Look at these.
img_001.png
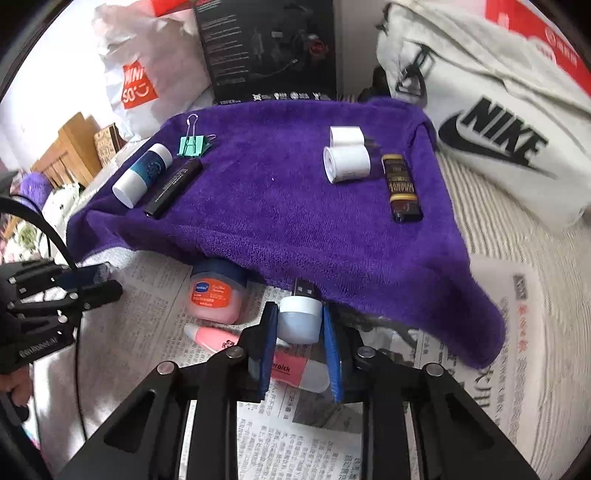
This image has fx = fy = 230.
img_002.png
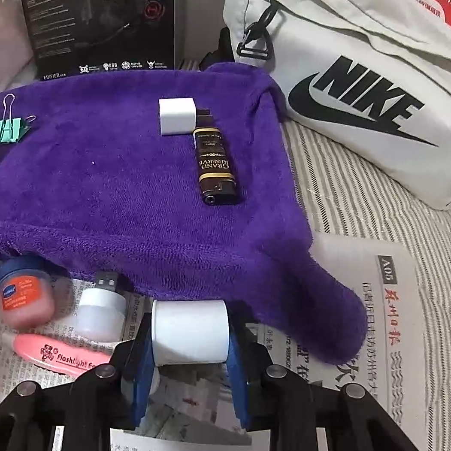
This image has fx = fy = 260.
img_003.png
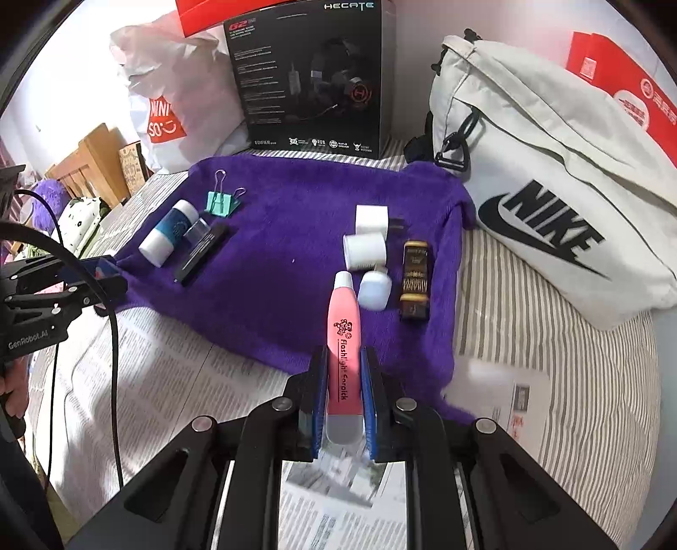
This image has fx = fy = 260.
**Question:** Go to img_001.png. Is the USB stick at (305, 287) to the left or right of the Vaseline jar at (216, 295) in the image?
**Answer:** right

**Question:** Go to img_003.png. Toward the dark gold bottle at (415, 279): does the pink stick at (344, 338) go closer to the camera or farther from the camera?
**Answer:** farther

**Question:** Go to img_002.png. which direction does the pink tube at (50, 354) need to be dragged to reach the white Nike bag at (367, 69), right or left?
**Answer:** right

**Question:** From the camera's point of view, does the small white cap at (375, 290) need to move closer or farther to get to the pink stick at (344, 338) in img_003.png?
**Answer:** closer

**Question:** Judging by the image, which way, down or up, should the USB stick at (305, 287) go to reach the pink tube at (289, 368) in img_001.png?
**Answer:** down

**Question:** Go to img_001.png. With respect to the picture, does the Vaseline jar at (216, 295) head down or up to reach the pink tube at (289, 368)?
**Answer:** down

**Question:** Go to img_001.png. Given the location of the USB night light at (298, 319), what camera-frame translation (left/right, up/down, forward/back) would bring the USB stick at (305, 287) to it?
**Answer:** left 0.003 meters / down 0.015 meters / back 0.007 meters

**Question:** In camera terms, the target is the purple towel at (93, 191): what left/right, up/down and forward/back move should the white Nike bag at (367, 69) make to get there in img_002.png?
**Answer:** left 0.210 meters / down 0.106 meters / forward 0.032 meters

